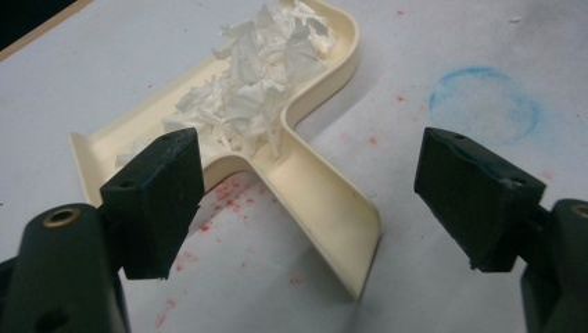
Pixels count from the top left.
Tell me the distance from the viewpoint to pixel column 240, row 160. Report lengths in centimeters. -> 14.9 cm
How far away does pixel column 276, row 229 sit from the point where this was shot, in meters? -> 0.138 m
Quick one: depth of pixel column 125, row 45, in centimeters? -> 26.5 cm
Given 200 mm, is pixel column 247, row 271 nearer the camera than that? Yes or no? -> Yes
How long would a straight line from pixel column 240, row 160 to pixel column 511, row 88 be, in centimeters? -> 13.5 cm
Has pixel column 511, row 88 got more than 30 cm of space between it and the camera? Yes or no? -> No
